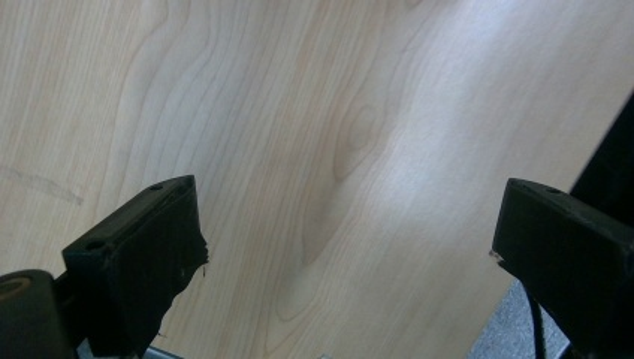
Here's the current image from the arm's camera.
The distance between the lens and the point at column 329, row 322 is 0.206 metres.
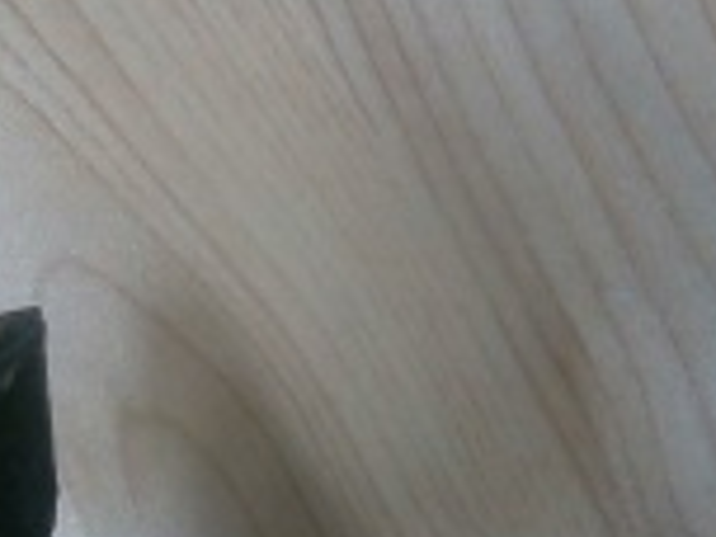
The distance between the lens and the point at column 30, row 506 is 0.092 metres.
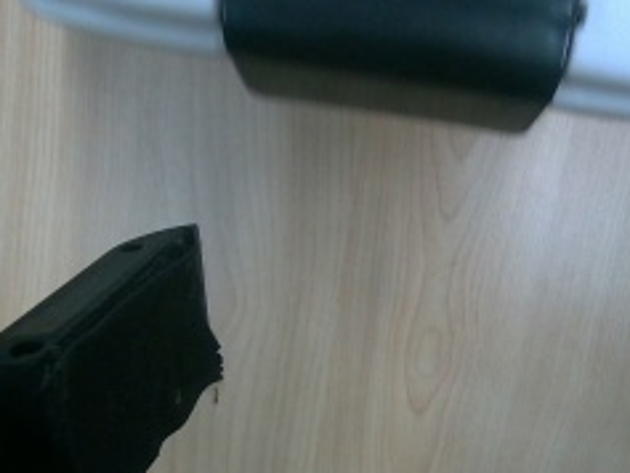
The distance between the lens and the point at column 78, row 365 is 0.068 metres.
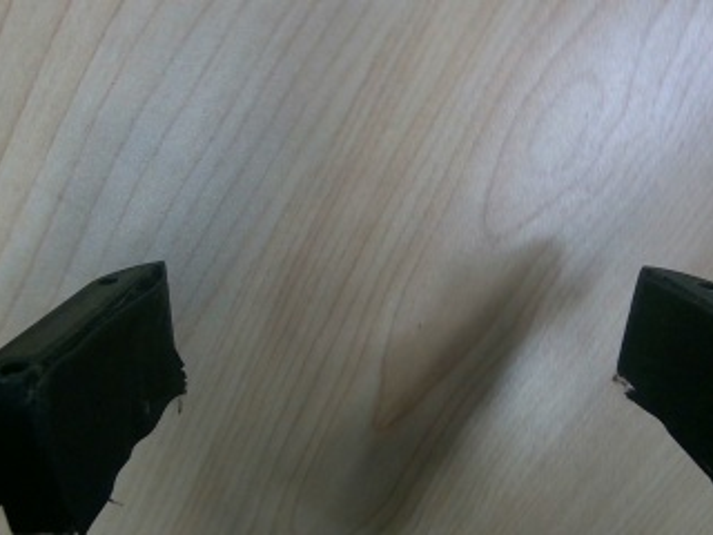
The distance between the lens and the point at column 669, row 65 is 0.112 metres.
